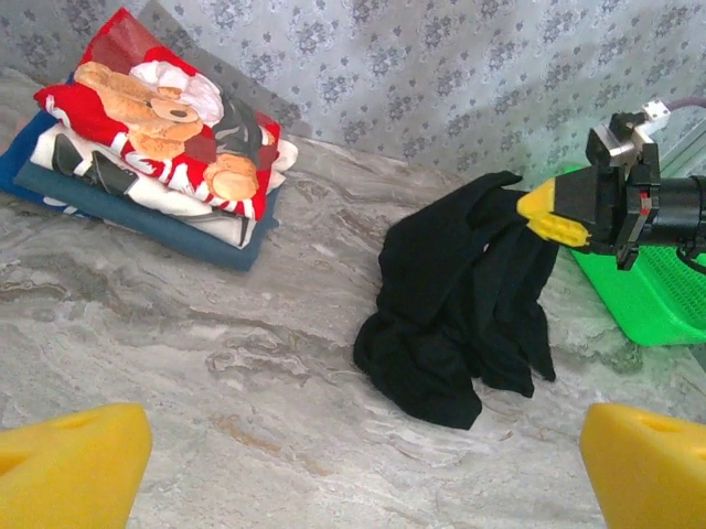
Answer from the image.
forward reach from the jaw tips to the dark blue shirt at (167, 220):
35.9 cm
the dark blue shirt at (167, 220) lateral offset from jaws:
left 20.7 cm
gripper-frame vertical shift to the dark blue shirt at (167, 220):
down 8.2 cm
